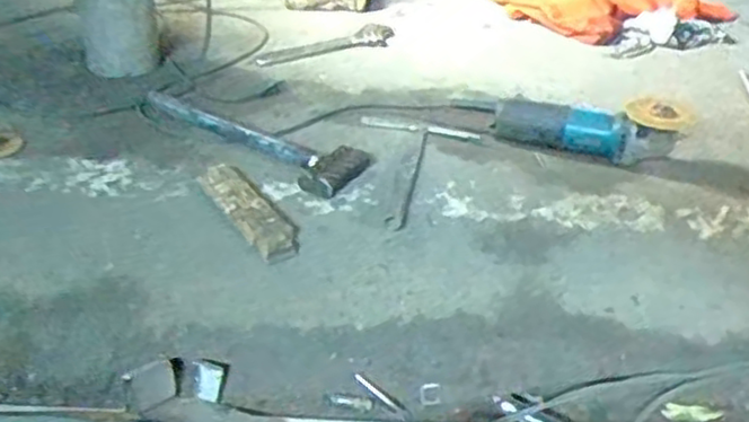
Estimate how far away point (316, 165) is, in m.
1.083
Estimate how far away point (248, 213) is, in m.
0.947
